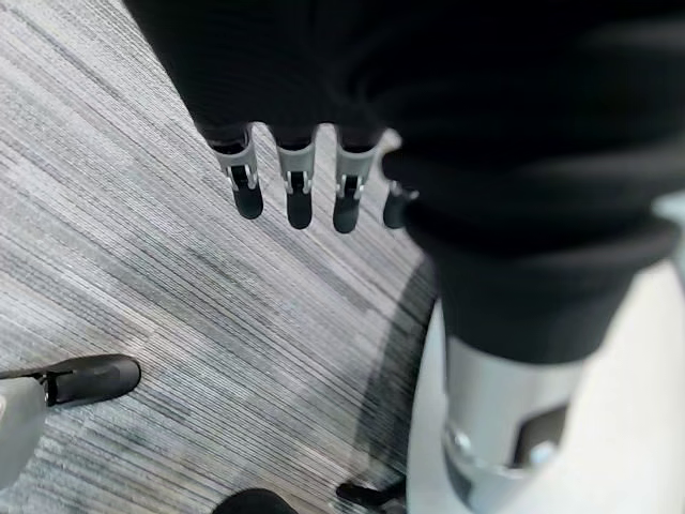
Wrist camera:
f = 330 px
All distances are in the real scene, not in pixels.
From the point at column 374, row 136 to the point at column 652, row 460 it is 534 mm.
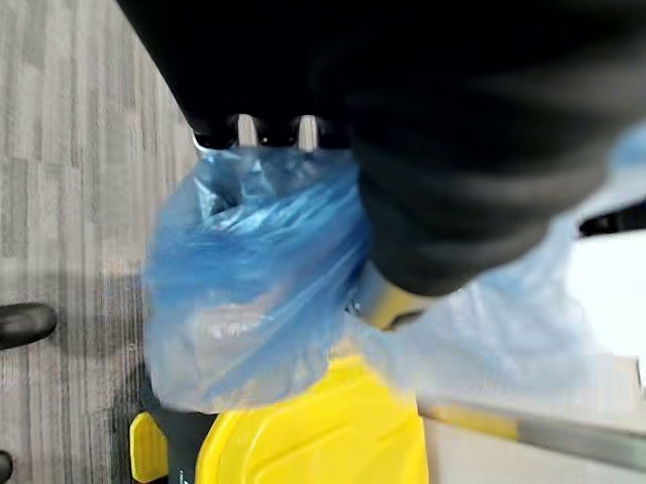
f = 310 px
From the point at column 344, row 237 to the point at column 306, row 416 it is 265 mm.
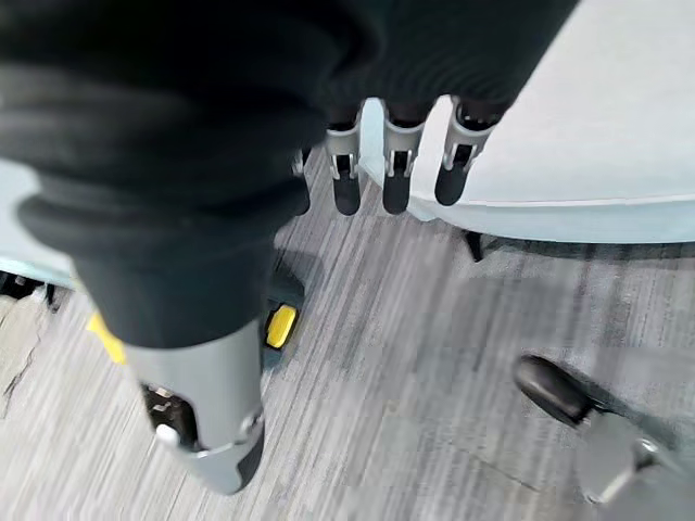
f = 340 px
From the point at column 324, row 320 to the point at column 624, row 113 it is 736 mm.
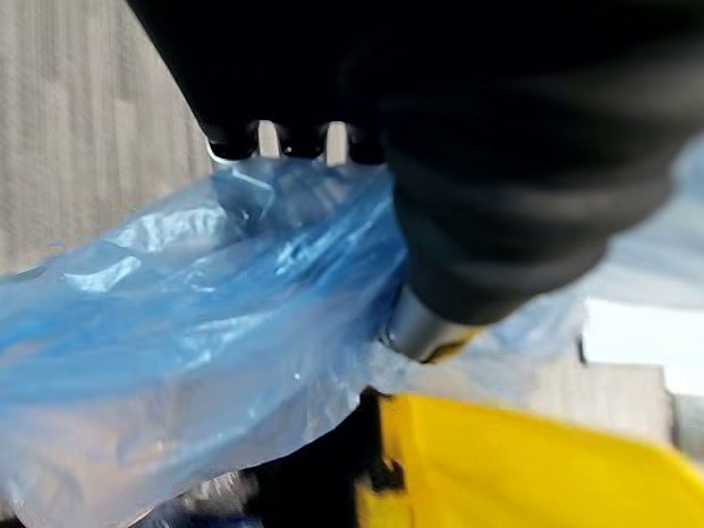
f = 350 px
From the point at column 35, row 288 to the point at column 554, row 98 it is 185 mm.
